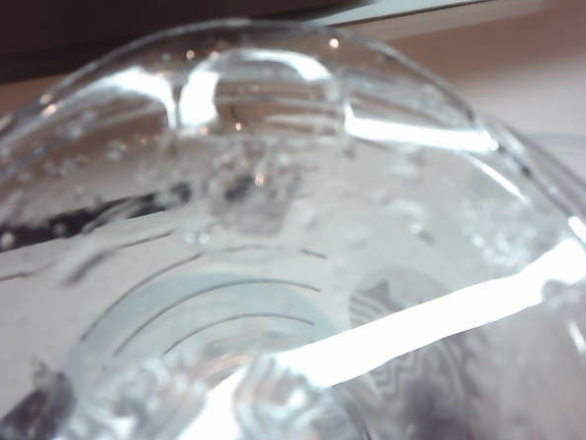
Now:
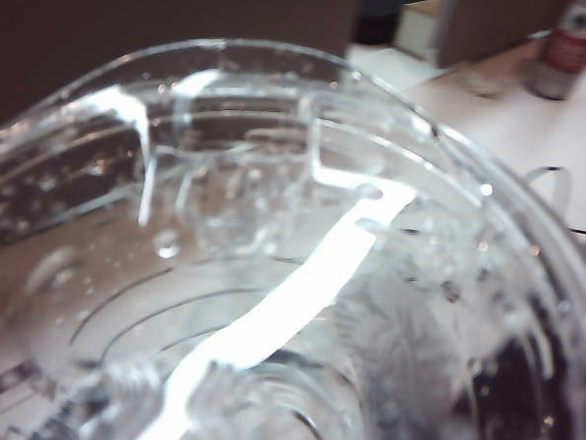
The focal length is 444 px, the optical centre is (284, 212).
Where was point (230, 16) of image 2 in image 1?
out of view
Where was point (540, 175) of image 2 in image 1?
out of view
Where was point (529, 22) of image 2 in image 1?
out of view
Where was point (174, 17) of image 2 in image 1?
out of view
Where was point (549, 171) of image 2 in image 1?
out of view
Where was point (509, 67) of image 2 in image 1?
out of view
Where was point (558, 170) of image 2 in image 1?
out of view
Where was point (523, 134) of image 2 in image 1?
out of view
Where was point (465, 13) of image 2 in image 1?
out of view
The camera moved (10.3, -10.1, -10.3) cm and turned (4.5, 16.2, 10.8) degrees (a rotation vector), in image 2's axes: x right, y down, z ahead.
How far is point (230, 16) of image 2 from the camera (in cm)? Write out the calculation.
Match in image 1: out of view, so can't triangulate
Estimated depth ≈ 40.5 cm
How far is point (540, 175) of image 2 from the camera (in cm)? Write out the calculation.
Match in image 1: out of view, so can't triangulate
Estimated depth ≈ 54.5 cm
